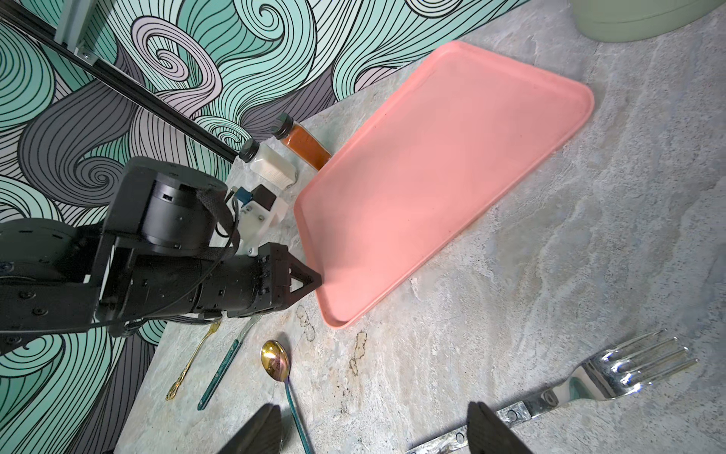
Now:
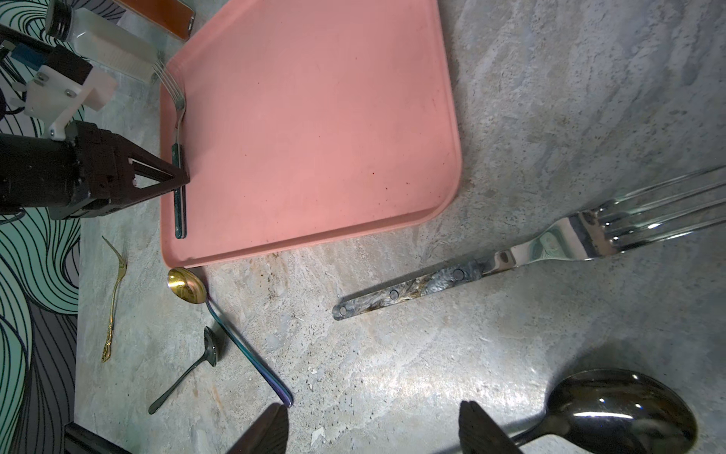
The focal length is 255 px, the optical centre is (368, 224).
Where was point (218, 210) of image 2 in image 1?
[315, 316]
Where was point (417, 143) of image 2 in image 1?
[498, 336]
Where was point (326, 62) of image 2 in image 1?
[432, 246]
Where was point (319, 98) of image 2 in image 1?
[421, 268]
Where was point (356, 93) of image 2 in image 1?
[452, 278]
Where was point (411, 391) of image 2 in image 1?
out of view
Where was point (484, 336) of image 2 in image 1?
out of view
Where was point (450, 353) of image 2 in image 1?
out of view
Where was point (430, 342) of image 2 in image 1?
out of view
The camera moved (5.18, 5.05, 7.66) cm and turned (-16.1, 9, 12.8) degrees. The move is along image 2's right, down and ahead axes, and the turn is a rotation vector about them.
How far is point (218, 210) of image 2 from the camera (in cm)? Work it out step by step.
In image 1: (315, 316)
Lens distortion: small
Corrected for the turn = (315, 316) rotated by (16.1, -9, -12.8) degrees = (290, 256)
Disparity in x = 290 - 218 = 72 px
Pixels from centre = 290 - 368 = -78 px
Depth = (focal length × move right - pixels from centre × move ahead) / disparity = (255 × 5.18 - (-78) × 7.66) / 72 = (1320.9 - (-597.48)) / 72 = 1918.38 / 72 = 26.6 cm
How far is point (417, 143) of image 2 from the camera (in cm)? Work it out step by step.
In image 1: (498, 336)
Lens distortion: small, but non-square pixels can throw off triangulation
Estimated depth ≈ 16.6 cm
